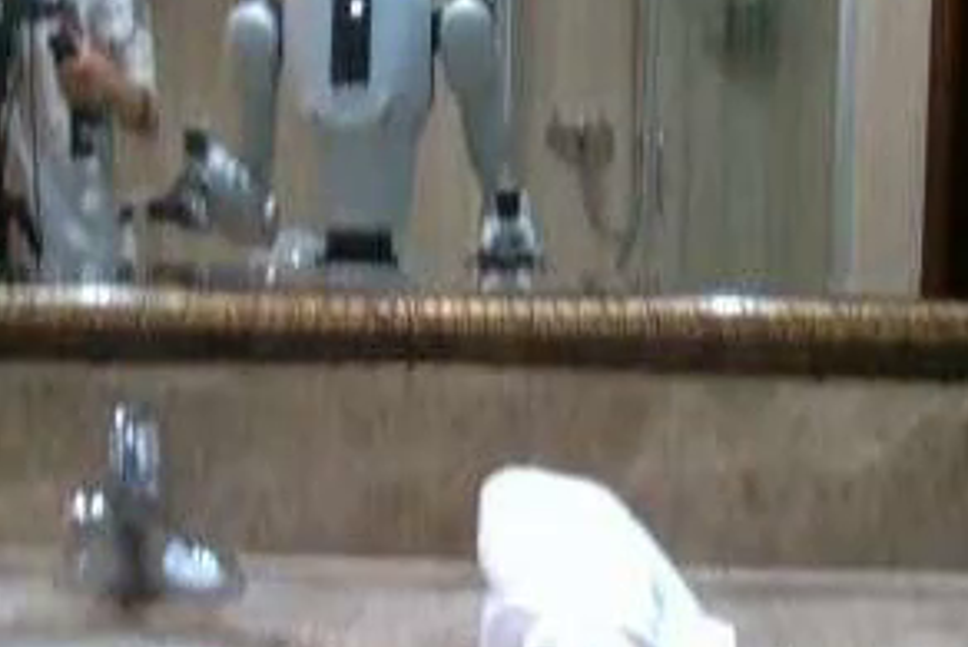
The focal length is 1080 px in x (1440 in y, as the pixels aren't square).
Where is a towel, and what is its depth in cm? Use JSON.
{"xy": [608, 632], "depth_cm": 58.3}
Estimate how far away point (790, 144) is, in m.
2.99
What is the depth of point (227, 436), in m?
0.92
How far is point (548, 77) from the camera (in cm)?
321.1
